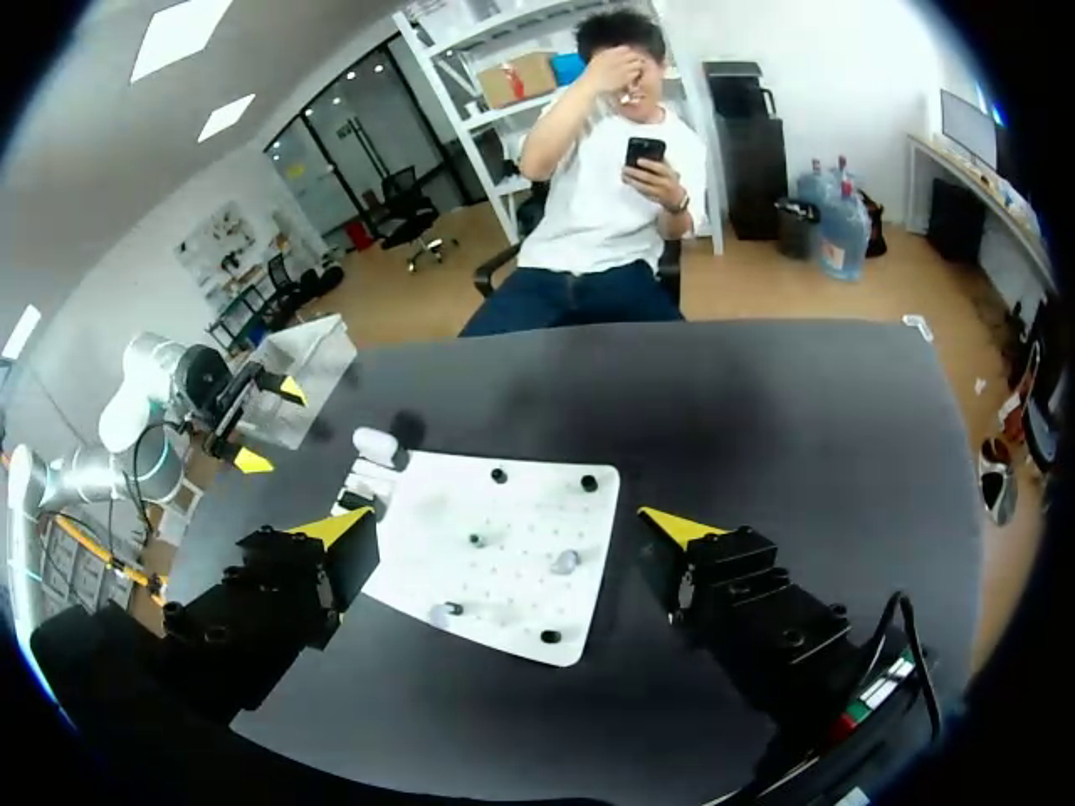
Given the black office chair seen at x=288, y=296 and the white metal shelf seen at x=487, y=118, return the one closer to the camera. The white metal shelf.
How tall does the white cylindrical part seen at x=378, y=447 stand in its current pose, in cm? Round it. 5 centimetres.
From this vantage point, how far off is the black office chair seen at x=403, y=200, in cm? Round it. 262 centimetres.
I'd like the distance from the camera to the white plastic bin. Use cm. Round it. 51 centimetres.
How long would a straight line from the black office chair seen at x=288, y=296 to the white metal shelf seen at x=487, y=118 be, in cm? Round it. 262 centimetres.
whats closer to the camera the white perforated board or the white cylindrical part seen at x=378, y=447 The white perforated board.
